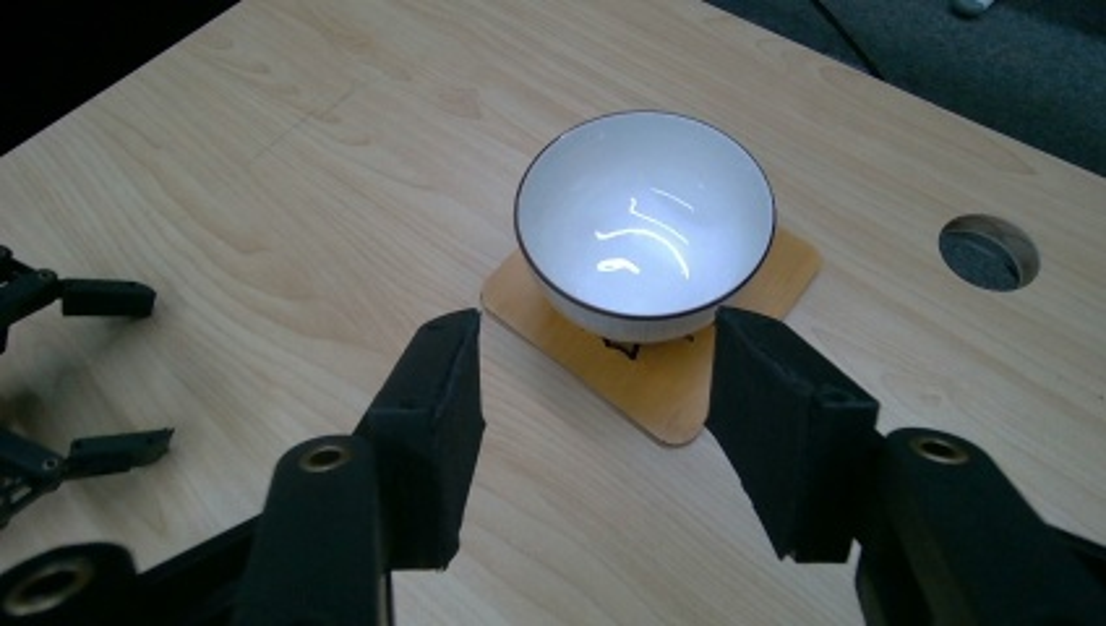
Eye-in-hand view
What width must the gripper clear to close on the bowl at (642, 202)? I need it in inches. 4.4 in
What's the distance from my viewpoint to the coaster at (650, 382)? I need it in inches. 11.4 in
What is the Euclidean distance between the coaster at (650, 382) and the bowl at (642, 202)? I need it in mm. 91 mm
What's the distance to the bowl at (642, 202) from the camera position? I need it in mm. 274 mm
